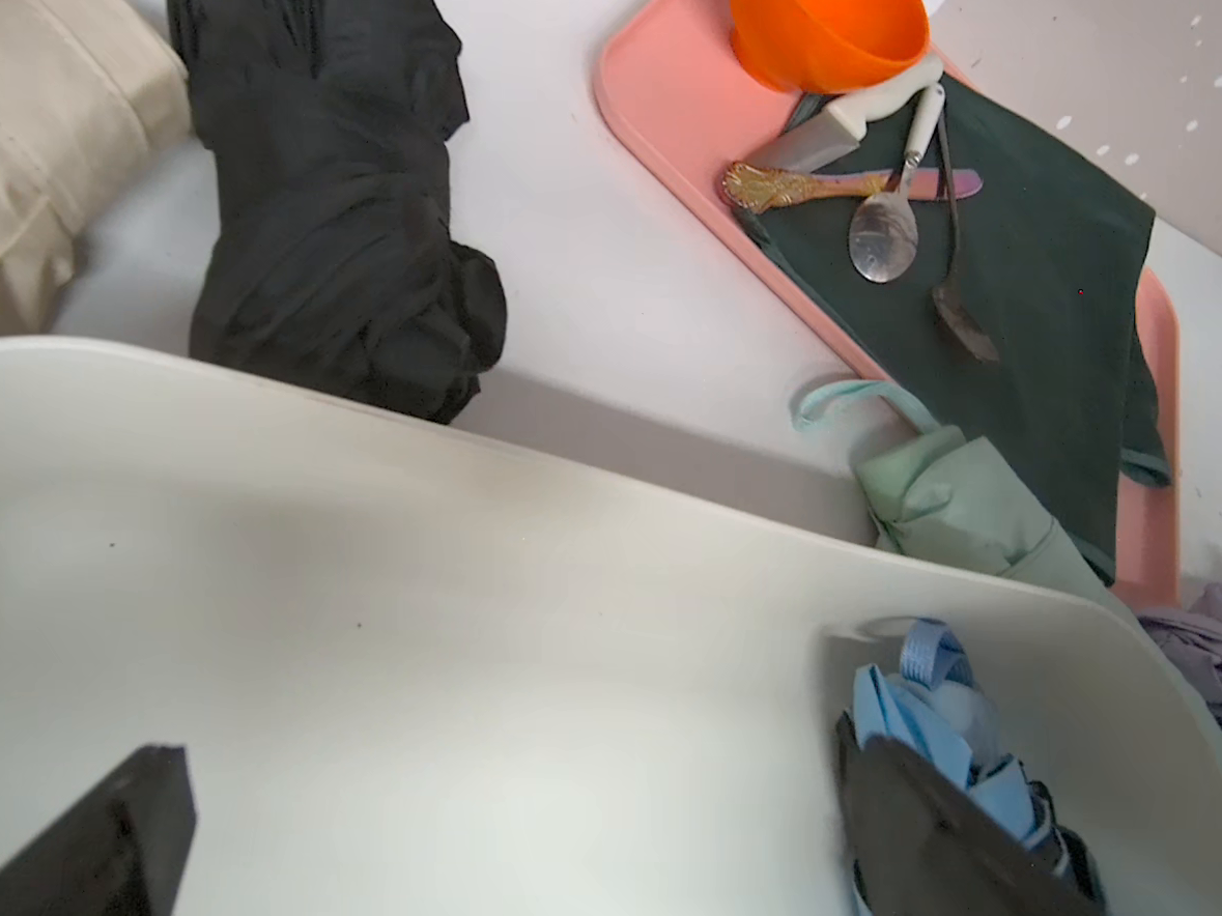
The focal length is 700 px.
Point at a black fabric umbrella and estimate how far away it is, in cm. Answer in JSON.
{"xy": [345, 301], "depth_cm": 17.0}
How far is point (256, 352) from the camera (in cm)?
16.5
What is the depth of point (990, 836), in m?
0.074
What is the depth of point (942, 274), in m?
0.373
